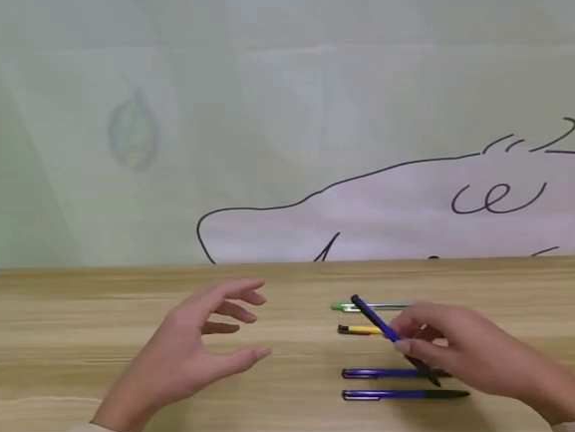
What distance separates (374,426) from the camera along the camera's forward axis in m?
0.51

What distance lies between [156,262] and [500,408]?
1.610ft

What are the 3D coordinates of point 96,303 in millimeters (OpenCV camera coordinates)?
(-267, 135, 651)

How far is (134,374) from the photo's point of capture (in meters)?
0.38

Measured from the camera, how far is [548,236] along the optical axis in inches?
28.22

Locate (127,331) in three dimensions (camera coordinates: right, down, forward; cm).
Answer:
(-21.0, 16.8, 61.3)

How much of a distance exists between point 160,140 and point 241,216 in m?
0.16

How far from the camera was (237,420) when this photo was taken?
1.667 feet

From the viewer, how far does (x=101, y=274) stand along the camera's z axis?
69.5 cm

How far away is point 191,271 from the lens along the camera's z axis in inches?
27.71

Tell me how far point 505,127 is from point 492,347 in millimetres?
316

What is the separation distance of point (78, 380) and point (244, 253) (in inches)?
11.73

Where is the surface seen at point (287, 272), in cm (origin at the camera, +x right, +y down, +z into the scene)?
(-0.1, 9.3, 70.7)

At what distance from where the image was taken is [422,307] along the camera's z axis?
49.0 cm

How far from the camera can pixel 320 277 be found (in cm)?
69.9

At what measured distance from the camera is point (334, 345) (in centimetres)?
60.2
